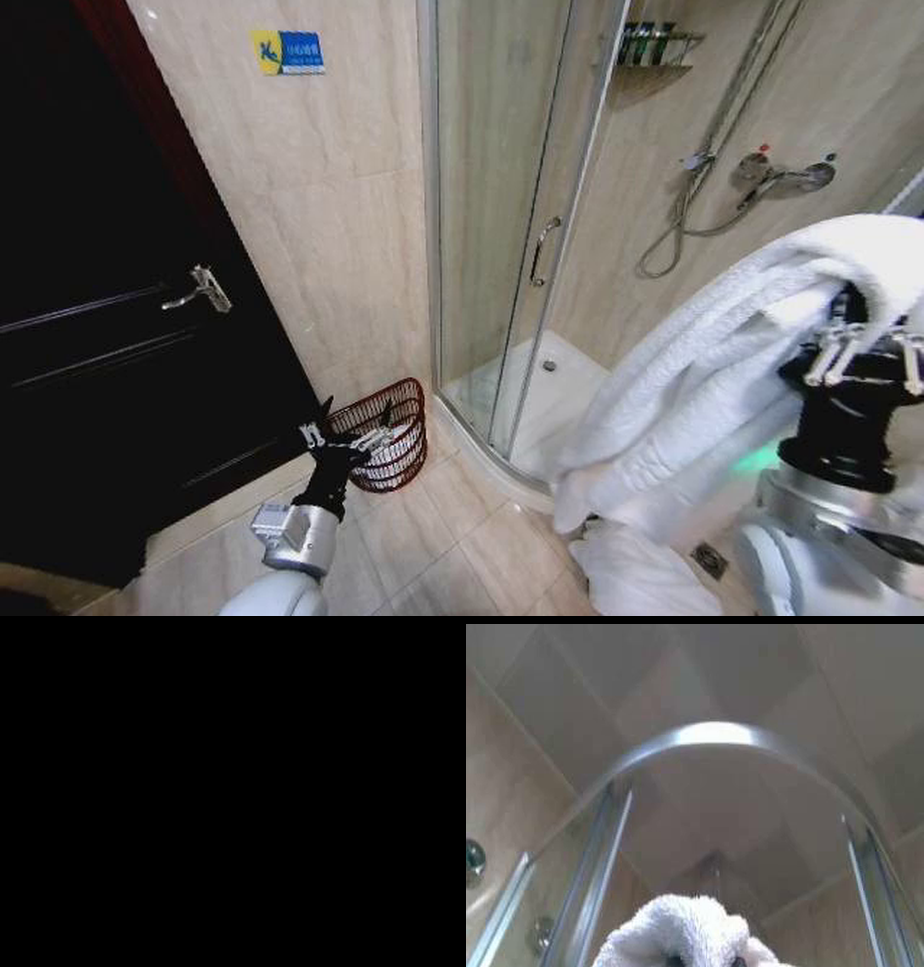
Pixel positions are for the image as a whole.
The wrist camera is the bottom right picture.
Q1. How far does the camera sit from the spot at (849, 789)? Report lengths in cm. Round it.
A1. 95 centimeters

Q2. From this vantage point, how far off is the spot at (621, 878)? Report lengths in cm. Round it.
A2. 149 centimeters

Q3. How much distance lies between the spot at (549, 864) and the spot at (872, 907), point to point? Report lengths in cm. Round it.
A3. 84 centimeters

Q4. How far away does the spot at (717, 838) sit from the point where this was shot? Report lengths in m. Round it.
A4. 1.47 meters

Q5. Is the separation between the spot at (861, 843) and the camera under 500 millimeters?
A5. nope

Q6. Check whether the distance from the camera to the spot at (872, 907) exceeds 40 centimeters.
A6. yep

